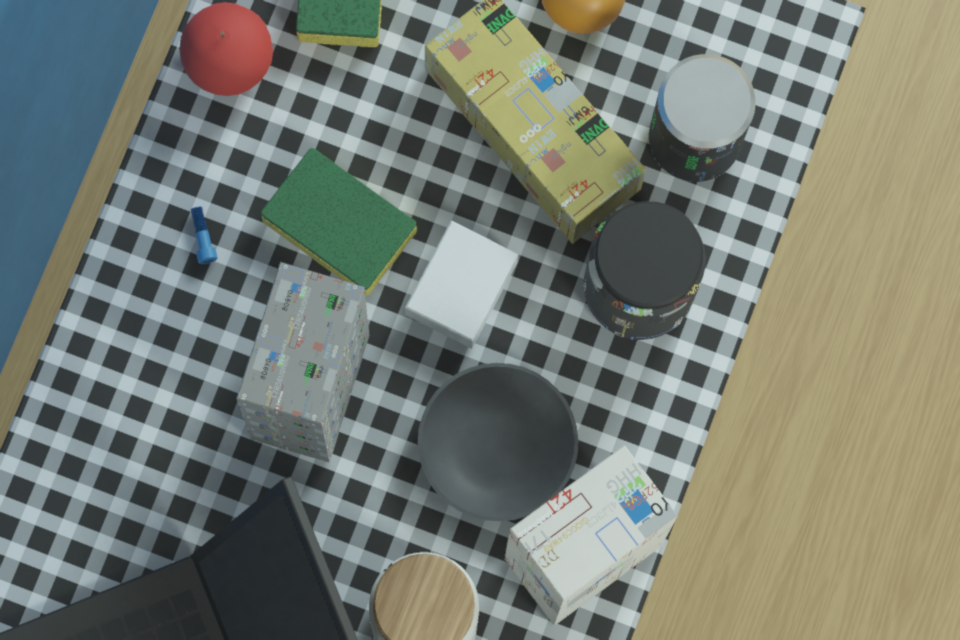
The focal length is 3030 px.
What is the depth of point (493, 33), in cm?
234.7
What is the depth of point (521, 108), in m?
2.335
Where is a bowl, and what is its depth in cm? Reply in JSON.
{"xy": [497, 441], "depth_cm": 234.3}
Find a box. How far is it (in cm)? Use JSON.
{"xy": [304, 362], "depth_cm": 217.8}
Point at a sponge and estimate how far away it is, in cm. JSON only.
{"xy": [338, 221], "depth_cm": 235.2}
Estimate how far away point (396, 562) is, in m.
2.187
